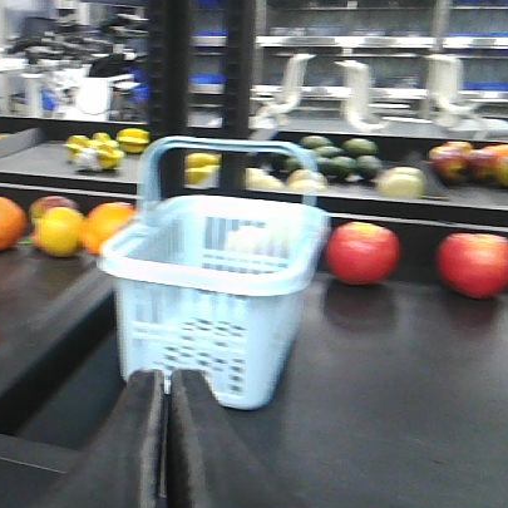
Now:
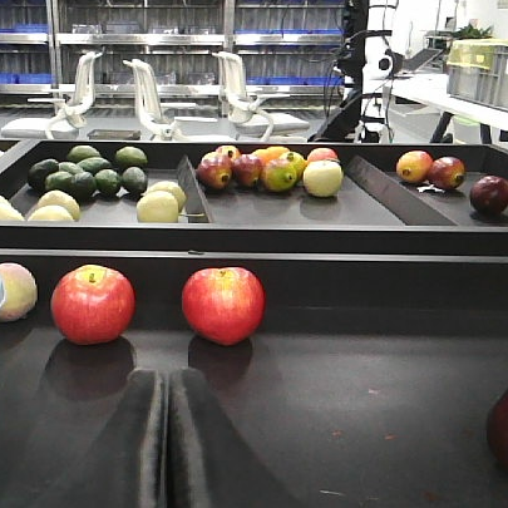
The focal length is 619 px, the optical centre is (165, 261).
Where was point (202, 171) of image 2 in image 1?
[433, 163]
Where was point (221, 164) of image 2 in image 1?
[453, 157]
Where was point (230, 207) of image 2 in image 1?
[463, 196]
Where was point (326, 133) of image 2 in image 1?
out of view
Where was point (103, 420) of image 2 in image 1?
[381, 333]
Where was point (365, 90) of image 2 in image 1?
out of view
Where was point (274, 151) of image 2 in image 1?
[504, 148]
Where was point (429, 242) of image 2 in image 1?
out of view
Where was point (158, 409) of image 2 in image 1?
on the gripper
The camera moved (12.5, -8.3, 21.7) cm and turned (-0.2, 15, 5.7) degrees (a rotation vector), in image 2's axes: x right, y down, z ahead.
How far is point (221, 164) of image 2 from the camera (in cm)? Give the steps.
Match in image 1: (453, 157)
Lens distortion: small
Without the rotation = (453, 157) rotated by (0.2, -15, -5.7) degrees = (263, 145)
Disparity in x = 263 - 221 = 42 px
Pixels from centre = 263 - 165 = 98 px
Depth = (focal length · move right - pixels from centre · move ahead) / disparity = (619 · 12.5 - 98 · 21.7) / 42 = (7737.5 - 2126.6) / 42 = 5610.9 / 42 = 133.6 cm
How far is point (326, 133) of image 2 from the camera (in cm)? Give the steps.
Match in image 1: out of view, so can't triangulate
Depth ≈ 237.8 cm
